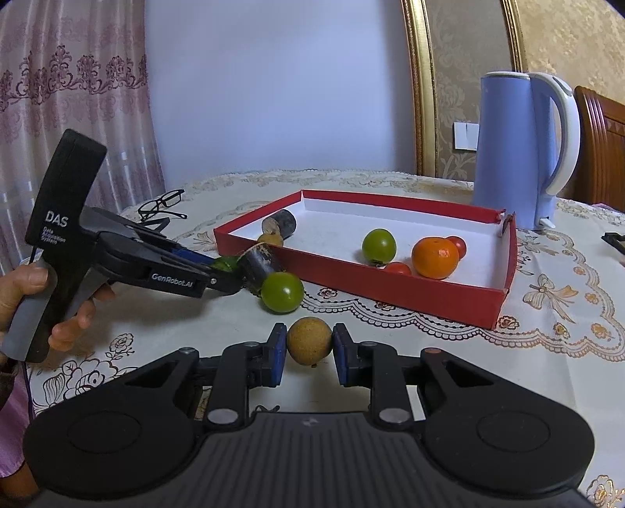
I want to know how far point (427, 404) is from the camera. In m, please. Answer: Roughly 0.075 m.
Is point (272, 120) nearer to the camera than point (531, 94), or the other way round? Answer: Point (531, 94).
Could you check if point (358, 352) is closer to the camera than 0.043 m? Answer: No.
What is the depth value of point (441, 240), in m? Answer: Roughly 0.250 m.
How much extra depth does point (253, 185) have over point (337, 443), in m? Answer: Roughly 0.665 m.
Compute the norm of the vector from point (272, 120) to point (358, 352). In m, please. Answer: Roughly 1.148 m.
